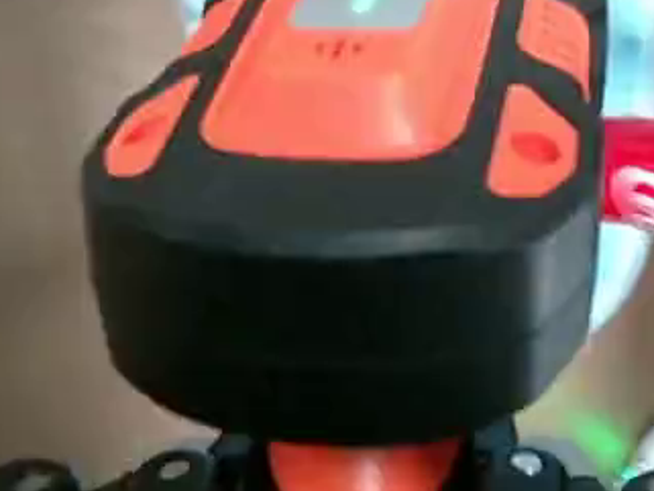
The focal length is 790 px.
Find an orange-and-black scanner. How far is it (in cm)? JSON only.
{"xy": [341, 208], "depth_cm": 8.0}
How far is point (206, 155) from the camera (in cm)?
8.8
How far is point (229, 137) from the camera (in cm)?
9.0
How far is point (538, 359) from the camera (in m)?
0.09
